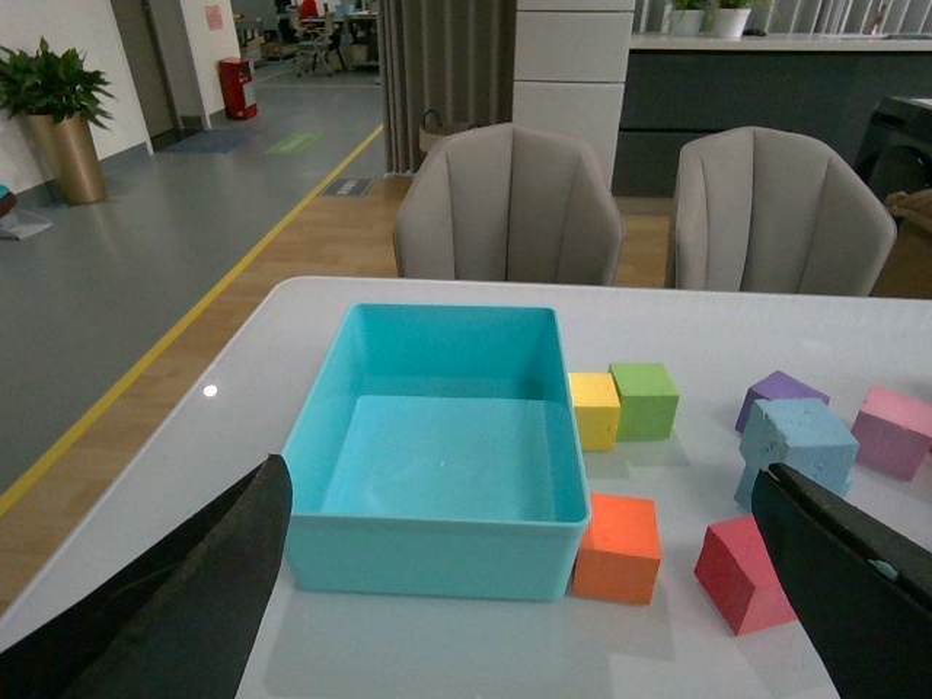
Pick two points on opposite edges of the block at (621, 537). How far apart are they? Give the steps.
Real span: about 7.9 cm
Endpoints: (612, 599), (627, 497)
Apparent span = sqrt((627 - 612)^2 + (599 - 497)^2) = 103 px
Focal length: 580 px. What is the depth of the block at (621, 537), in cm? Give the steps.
Depth = focal length * real span / apparent span = 580 * 7.9 / 103 = 44.5 cm
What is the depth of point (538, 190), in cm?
103.3
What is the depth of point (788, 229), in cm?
104.8
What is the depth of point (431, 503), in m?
0.545
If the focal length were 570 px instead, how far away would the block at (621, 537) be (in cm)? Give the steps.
Depth = focal length * real span / apparent span = 570 * 7.9 / 103 = 43.7 cm
